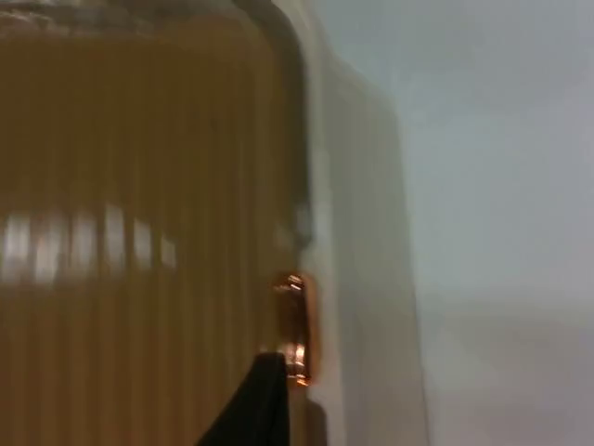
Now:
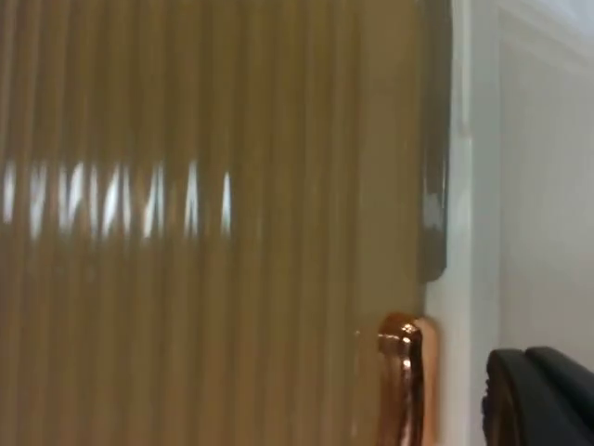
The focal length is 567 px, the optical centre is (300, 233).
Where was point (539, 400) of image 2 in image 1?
on the gripper
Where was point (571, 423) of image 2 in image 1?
on the gripper
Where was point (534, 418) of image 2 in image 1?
on the gripper
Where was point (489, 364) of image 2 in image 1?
on the gripper
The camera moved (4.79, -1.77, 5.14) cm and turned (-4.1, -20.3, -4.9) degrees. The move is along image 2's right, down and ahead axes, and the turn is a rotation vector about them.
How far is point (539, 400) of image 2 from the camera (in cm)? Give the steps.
Same point in image 1: it moves with the camera, so can't triangulate
Depth by eye ~ 9.4 cm
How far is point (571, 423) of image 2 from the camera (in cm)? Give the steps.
Same point in image 1: it moves with the camera, so can't triangulate
Depth by eye ~ 8.7 cm
